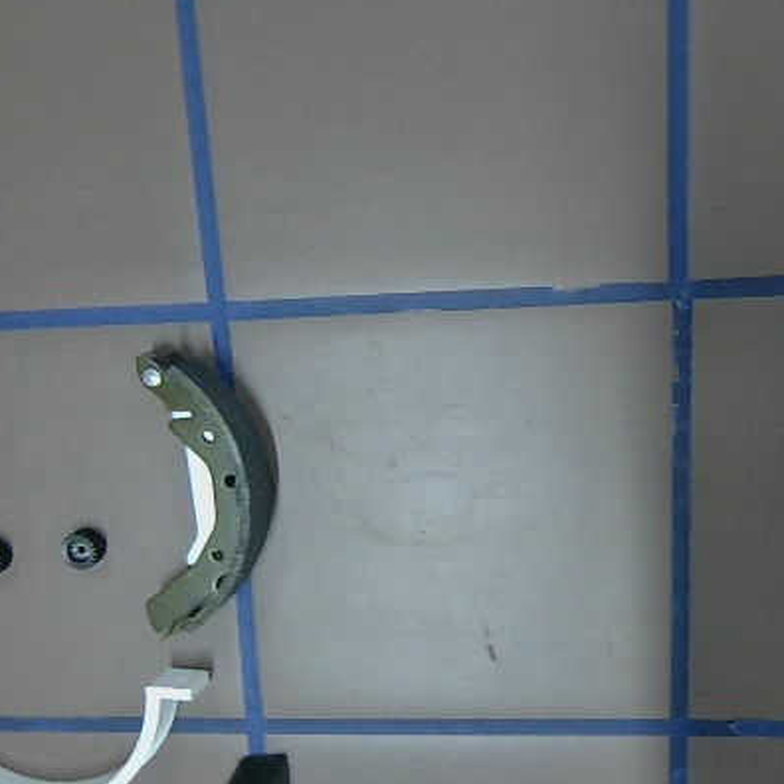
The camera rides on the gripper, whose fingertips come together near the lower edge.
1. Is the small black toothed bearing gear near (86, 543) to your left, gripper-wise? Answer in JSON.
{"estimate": true}
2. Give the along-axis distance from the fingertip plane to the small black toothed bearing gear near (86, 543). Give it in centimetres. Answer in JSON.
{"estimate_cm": 34.3}
